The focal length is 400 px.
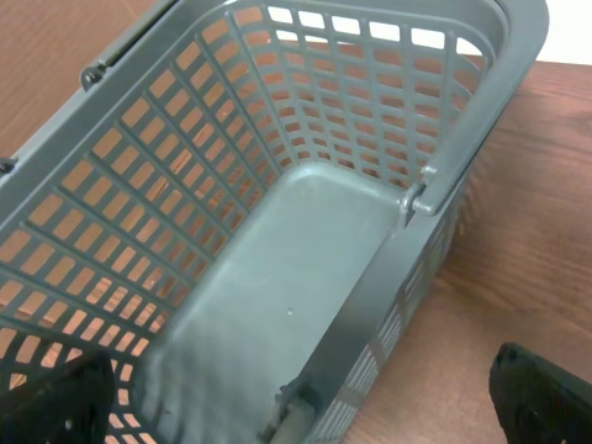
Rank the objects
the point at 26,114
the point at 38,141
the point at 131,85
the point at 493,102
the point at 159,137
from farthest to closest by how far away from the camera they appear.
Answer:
the point at 26,114 > the point at 159,137 > the point at 131,85 > the point at 38,141 > the point at 493,102

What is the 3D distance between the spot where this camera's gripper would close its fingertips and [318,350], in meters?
0.066

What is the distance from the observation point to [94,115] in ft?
1.045

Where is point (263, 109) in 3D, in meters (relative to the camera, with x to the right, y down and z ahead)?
(-0.036, -0.124, 0.440)

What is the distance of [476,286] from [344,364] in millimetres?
314

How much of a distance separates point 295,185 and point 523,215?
26.4 cm

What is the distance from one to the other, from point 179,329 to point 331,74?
316 millimetres

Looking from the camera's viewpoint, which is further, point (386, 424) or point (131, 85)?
point (386, 424)

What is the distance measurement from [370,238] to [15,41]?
425 mm

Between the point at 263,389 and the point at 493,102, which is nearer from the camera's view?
the point at 493,102

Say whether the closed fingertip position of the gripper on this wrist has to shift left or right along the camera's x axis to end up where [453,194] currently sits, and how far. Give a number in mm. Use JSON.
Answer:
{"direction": "right", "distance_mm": 68}

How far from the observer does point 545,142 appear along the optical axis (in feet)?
1.548

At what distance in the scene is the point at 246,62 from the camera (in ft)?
1.305

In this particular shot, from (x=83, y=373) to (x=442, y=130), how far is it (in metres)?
0.318

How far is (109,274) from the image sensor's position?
1.218 feet

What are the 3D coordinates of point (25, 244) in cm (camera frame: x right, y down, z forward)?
(-21.0, 1.8, 31.1)

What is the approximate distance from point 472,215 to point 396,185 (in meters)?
0.096

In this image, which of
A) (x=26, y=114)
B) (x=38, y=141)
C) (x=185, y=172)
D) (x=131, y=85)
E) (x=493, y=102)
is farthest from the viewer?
(x=26, y=114)

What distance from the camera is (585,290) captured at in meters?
0.382

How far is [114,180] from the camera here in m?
0.346

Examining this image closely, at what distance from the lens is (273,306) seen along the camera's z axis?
0.435 metres

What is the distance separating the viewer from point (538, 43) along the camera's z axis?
0.613 ft

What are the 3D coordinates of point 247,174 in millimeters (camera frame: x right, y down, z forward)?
(-56, -55, 466)

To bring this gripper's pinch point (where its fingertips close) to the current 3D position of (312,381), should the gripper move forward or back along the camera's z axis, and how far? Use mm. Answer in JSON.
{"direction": "forward", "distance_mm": 58}

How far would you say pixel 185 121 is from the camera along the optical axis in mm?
389

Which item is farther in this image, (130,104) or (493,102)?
(130,104)

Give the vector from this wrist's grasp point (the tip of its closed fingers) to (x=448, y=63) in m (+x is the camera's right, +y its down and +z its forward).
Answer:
(0.106, -0.144, 0.182)
